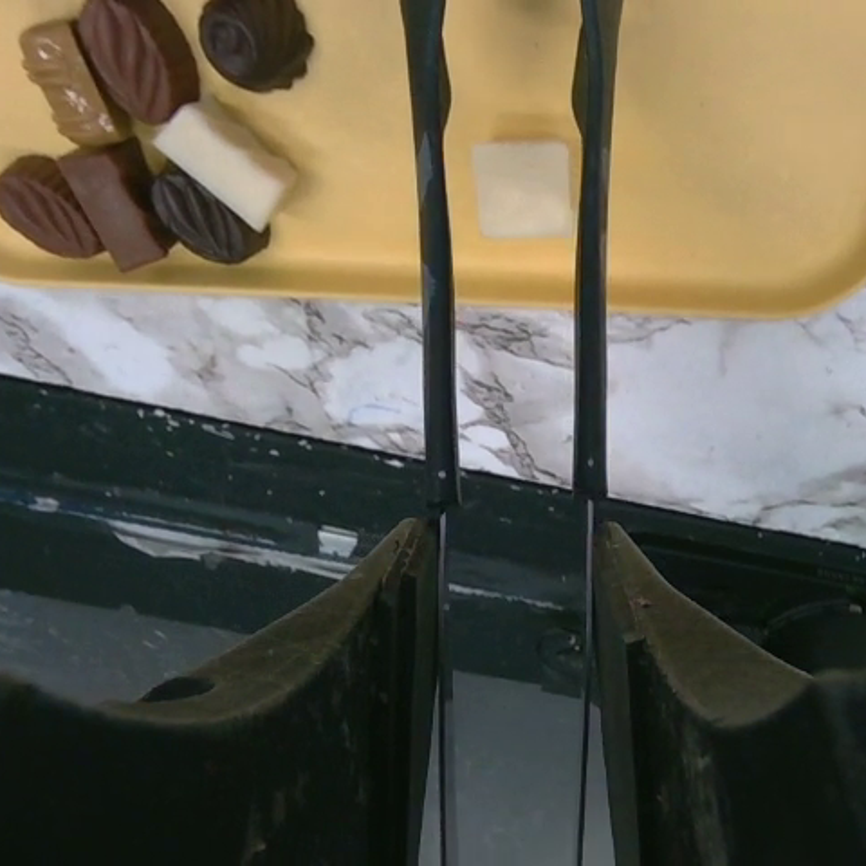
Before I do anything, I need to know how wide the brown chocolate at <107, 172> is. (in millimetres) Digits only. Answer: 18
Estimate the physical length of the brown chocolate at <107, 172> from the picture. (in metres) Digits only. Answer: 0.03
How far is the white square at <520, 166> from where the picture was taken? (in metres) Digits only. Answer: 0.22
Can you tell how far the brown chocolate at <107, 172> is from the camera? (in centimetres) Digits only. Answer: 22
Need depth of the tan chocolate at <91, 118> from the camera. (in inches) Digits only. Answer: 8
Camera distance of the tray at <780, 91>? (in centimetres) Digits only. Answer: 21
